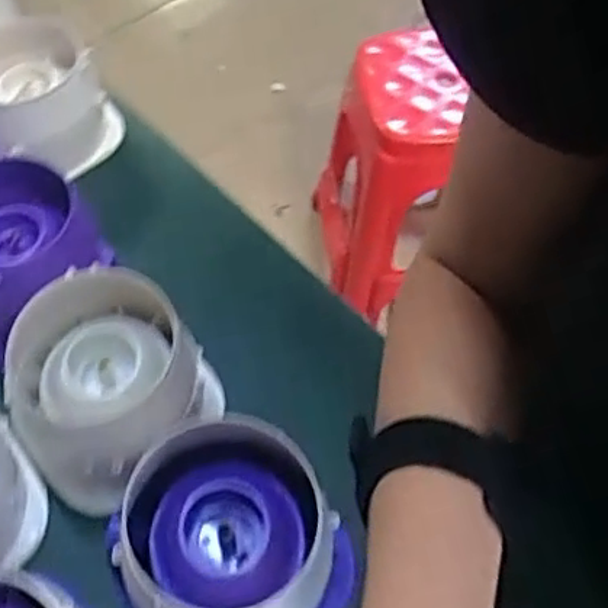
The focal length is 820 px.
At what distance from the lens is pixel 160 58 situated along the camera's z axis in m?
1.87

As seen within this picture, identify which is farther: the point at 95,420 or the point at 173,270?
the point at 173,270

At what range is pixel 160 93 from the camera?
1.95 metres

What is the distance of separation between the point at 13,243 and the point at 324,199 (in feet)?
3.66

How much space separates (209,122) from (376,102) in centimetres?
87.2

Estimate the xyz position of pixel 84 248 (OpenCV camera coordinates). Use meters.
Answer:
(-0.177, -0.045, 0.650)

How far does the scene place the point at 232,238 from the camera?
2.313ft

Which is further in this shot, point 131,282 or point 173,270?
point 173,270

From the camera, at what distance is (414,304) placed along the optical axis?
0.35 meters

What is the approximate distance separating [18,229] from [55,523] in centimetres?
22.8

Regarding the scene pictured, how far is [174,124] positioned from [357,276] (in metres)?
0.79

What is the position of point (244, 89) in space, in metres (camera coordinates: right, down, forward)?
(-0.151, -0.552, 2.042)

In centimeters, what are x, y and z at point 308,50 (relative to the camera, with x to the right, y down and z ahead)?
(1.3, -63.3, 198.4)

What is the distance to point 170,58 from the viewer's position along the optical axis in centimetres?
188.9

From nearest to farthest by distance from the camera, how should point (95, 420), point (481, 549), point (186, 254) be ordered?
point (481, 549)
point (95, 420)
point (186, 254)

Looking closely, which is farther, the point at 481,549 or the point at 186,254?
the point at 186,254

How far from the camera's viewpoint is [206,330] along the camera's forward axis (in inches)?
28.59

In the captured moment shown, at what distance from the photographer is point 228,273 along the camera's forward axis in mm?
714

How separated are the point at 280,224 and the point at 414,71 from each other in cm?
53.5

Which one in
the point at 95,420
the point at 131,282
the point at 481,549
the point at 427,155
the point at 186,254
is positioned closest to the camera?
the point at 481,549

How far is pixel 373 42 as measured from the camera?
1.33 metres

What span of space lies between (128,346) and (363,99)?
82.7 centimetres

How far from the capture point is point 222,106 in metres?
2.05
